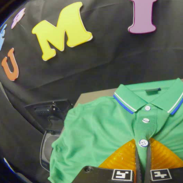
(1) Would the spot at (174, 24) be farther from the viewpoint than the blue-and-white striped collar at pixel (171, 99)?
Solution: yep
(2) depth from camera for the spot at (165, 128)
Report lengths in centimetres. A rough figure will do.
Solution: I'd estimate 12 centimetres.
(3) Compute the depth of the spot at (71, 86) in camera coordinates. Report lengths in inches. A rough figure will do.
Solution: I'd estimate 29 inches.
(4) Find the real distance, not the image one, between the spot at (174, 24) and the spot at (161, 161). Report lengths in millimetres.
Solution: Close to 585 millimetres.
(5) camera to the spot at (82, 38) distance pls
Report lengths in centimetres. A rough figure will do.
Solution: I'd say 54 centimetres.
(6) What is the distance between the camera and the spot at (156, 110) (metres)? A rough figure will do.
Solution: That's 0.14 metres.
